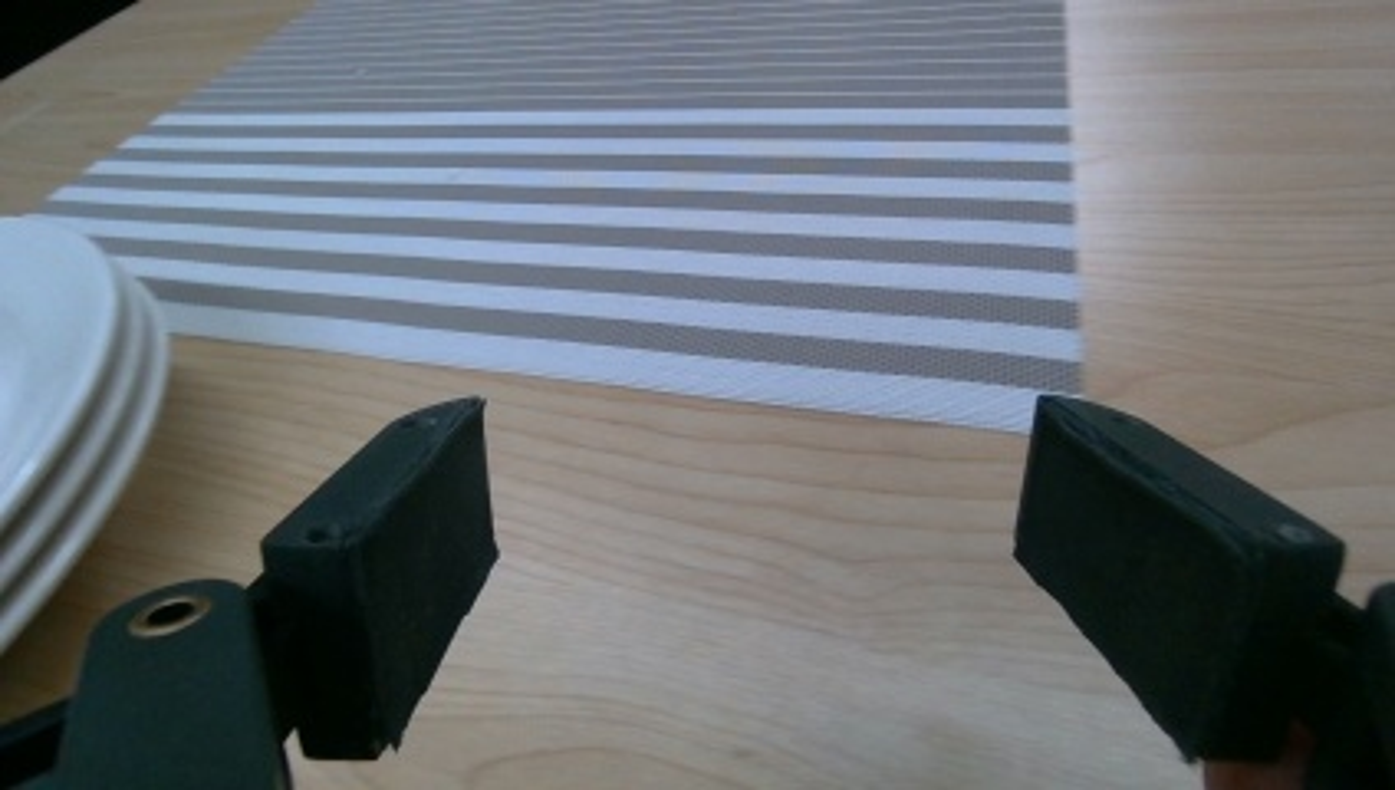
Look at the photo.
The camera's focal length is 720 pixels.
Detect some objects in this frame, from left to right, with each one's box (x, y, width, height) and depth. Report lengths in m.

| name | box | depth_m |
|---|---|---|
| white plate | [0, 283, 168, 369] | 0.157 |
| white plate | [0, 276, 148, 320] | 0.149 |
| striped placemat | [43, 0, 1039, 431] | 0.238 |

